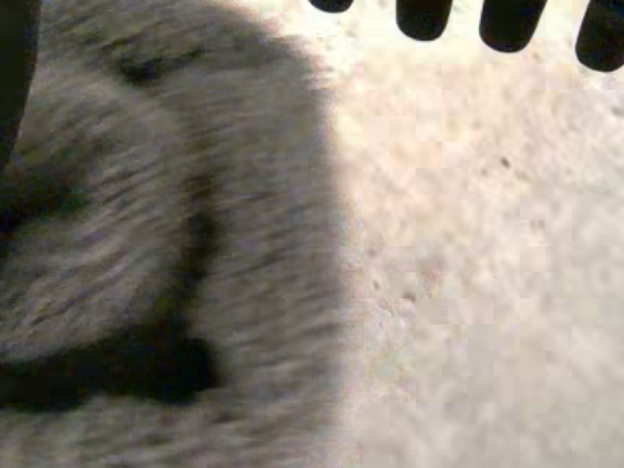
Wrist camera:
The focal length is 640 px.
distance from the spot at pixel (618, 136) to the spot at pixel (416, 152) (cm): 17.9
distance from the spot at pixel (440, 216) to the spot at pixel (414, 416) (cm): 18.3
distance from the spot at pixel (530, 354) to the spot at pixel (378, 93) (cm): 27.0
